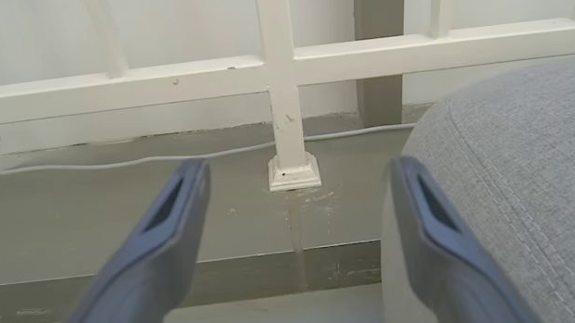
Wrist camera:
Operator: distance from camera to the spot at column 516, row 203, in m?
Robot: 0.208 m
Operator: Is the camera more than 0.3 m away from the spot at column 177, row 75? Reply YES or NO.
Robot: YES
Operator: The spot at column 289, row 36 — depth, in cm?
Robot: 53.6 cm
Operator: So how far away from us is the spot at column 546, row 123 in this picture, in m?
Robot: 0.231 m
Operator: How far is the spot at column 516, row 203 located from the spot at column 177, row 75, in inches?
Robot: 17.3 in
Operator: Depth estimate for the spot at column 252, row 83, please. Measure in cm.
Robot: 56.4 cm
